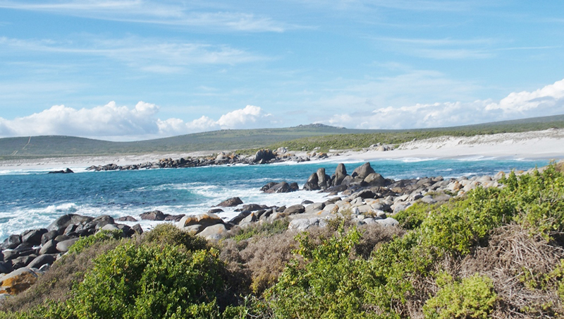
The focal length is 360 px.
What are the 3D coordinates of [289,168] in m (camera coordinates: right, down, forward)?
(1.14, 1.36, 56.12)

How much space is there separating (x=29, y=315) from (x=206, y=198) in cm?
2317

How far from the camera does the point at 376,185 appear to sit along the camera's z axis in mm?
28812

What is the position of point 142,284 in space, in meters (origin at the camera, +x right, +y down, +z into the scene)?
(-2.04, 1.82, 5.30)

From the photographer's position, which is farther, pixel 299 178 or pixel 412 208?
pixel 299 178

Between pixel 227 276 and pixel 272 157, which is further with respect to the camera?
pixel 272 157

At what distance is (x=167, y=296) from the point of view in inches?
199

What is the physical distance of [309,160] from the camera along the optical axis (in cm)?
6956

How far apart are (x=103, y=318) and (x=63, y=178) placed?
185ft

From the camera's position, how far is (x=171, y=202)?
27.0 metres

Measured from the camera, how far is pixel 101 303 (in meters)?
4.95

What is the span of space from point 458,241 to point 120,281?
499 centimetres

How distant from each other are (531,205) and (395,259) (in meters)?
2.18

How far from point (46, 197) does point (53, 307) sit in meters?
32.5

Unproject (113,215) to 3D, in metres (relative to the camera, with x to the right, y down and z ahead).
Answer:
(-10.60, 3.52, 22.84)

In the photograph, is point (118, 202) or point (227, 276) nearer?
point (227, 276)

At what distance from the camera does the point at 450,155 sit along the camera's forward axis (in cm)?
5609

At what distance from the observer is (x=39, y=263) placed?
12398 mm

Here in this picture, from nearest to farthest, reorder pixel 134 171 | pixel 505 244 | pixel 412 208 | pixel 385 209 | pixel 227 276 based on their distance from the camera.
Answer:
pixel 505 244, pixel 227 276, pixel 412 208, pixel 385 209, pixel 134 171

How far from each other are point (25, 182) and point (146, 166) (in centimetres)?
2752

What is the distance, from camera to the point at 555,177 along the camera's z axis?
8391mm

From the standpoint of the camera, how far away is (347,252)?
246 inches

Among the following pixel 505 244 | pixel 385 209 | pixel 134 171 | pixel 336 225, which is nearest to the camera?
pixel 505 244
